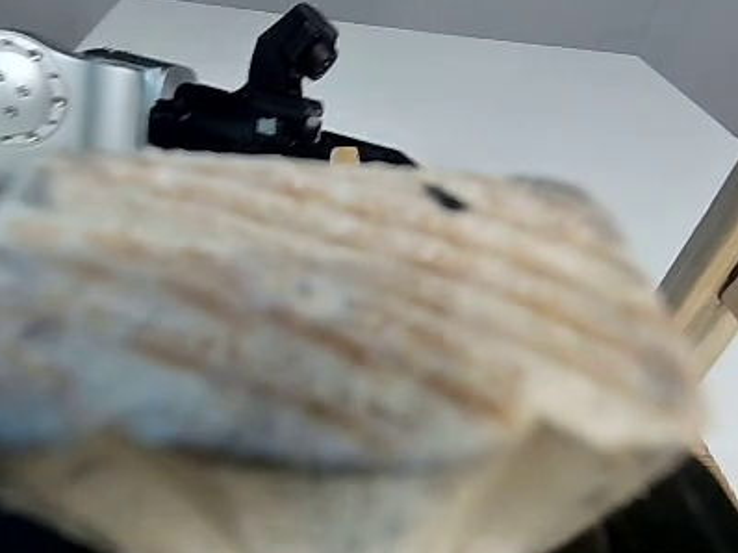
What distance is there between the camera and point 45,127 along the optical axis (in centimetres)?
30.1

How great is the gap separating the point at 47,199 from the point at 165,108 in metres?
0.263

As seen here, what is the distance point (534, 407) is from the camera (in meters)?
0.048

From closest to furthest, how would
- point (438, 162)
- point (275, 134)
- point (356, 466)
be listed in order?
point (356, 466) → point (275, 134) → point (438, 162)

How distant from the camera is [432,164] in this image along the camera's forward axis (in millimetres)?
491

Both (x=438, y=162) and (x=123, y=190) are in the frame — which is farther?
(x=438, y=162)

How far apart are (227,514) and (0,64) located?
0.313 meters

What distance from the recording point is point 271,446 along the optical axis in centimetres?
4.5

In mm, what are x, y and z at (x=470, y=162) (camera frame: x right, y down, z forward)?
(90, -102, 501)

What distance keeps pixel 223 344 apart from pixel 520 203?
3.4 centimetres

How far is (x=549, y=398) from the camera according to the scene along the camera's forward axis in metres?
0.049

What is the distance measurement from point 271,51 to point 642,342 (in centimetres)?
27.1

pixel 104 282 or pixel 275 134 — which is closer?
pixel 104 282

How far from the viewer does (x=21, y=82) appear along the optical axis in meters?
0.285

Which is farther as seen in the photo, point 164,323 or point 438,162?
point 438,162

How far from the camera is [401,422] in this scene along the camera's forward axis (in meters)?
0.047

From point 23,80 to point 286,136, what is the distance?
134 millimetres

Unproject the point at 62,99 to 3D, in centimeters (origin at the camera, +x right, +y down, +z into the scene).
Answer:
(-16.0, -9.2, 29.6)

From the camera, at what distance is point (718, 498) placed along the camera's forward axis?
0.184ft

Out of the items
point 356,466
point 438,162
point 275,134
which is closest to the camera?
point 356,466

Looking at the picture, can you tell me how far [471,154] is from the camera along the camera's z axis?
20.11 inches

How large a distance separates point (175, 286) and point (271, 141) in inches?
9.75

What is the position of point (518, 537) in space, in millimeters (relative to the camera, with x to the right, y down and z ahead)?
(16, 28, 60)
